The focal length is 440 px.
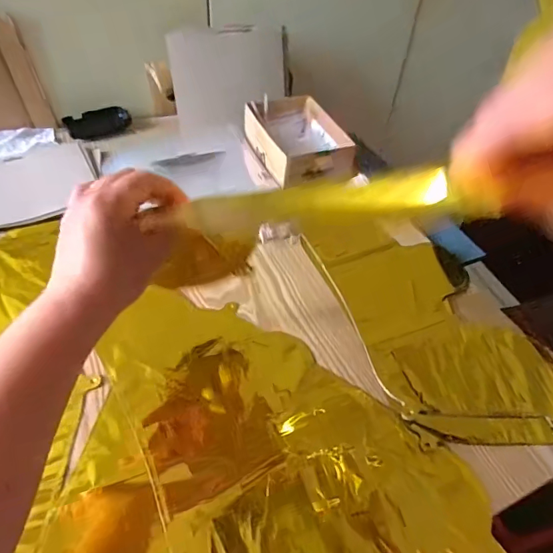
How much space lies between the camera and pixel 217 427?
1.405 ft

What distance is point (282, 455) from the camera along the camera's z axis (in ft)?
1.361

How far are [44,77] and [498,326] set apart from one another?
0.796 metres

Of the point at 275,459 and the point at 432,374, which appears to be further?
the point at 432,374

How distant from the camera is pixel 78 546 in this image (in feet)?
1.144

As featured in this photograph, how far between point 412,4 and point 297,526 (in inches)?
41.35

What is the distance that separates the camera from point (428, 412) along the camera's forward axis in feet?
1.459

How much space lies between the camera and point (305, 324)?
522 millimetres

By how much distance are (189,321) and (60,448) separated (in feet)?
0.580

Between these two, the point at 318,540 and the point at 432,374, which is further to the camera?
the point at 432,374

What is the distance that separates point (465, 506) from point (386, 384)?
0.428 feet

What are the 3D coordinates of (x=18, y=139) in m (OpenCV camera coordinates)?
(-0.436, -0.232, 0.757)

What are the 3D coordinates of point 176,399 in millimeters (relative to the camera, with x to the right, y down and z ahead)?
(-100, 124, 445)

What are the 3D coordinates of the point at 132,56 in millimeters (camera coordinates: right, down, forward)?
(-251, -385, 776)

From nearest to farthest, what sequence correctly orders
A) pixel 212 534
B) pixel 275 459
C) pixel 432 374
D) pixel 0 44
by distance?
pixel 212 534
pixel 275 459
pixel 432 374
pixel 0 44

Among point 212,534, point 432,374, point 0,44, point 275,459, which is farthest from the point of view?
point 0,44

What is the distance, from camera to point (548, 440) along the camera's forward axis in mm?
435

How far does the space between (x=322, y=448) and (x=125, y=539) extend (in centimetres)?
18.2

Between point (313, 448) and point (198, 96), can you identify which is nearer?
point (313, 448)

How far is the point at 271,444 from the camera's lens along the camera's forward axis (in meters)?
0.423

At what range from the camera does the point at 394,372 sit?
476 mm

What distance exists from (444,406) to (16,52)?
0.808 metres

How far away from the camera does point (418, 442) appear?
1.394 feet
